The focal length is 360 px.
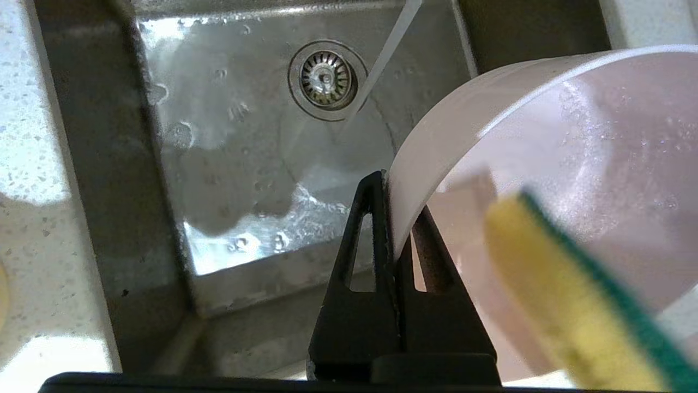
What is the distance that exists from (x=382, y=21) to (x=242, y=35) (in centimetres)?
20.4

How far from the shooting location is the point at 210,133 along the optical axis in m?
0.467

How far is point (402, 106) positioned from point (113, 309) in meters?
0.431

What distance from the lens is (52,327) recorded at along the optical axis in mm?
225

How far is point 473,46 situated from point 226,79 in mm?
361

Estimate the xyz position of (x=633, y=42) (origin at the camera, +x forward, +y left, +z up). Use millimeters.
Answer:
(342, -276, 153)

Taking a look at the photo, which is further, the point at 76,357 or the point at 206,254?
the point at 206,254

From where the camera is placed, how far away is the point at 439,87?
0.538m

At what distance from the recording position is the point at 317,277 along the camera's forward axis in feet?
1.562

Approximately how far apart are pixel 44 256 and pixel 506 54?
531 millimetres

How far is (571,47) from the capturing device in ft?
1.295

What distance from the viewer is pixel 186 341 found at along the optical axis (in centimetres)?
36.7

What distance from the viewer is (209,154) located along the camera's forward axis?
0.464 m

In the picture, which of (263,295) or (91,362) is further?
(263,295)

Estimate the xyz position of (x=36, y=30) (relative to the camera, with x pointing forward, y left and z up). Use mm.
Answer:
(242, 215, 117)

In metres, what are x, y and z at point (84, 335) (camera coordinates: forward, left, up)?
(0.229, 0.173, -0.089)

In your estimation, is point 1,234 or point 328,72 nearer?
point 1,234

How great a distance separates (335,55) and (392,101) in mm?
106

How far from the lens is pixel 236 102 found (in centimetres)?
47.9

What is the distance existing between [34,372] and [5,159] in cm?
13.7

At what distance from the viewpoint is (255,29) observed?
489 mm
